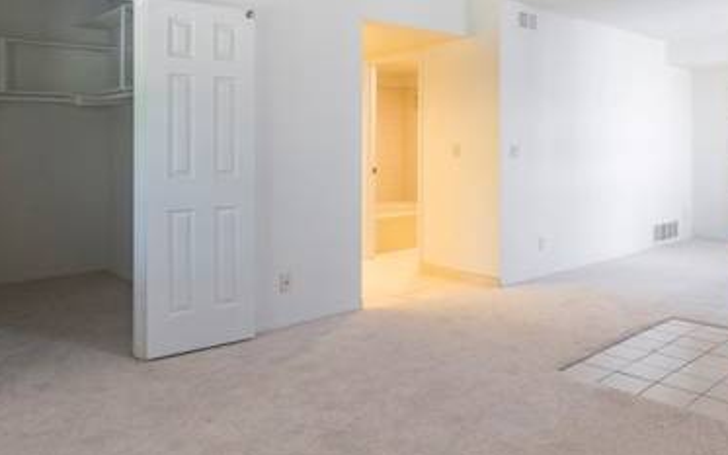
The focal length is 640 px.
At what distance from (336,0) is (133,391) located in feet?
9.01

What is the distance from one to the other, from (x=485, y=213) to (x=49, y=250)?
4.00m

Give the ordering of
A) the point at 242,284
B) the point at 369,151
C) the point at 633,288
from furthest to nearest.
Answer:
the point at 369,151
the point at 633,288
the point at 242,284

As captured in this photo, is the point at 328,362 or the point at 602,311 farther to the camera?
the point at 602,311

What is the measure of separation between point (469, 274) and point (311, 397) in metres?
2.65

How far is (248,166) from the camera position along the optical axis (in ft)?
13.0

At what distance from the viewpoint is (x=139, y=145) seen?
3.62 m

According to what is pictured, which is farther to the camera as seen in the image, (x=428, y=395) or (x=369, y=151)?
(x=369, y=151)

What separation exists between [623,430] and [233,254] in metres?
2.33

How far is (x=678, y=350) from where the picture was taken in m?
3.74

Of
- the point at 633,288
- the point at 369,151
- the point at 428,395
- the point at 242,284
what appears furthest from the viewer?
the point at 369,151

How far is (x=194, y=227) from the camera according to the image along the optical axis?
150 inches

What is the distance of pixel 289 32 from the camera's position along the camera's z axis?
415 cm

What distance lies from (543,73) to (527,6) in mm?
610

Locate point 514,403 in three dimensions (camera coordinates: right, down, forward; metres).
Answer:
(0.70, 0.78, 3.05)

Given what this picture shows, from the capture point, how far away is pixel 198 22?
3.65m

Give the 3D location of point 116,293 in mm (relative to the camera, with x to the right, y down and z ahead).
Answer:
(-2004, 496, 5467)

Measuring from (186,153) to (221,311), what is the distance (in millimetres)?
959

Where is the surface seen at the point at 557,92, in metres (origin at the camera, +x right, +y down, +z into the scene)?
(1.78, -1.25, 5.65)

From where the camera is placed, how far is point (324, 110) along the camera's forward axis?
14.4 feet

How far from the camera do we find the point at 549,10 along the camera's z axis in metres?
5.43

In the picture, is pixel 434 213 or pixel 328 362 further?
pixel 434 213

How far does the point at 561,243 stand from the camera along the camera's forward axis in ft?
19.3
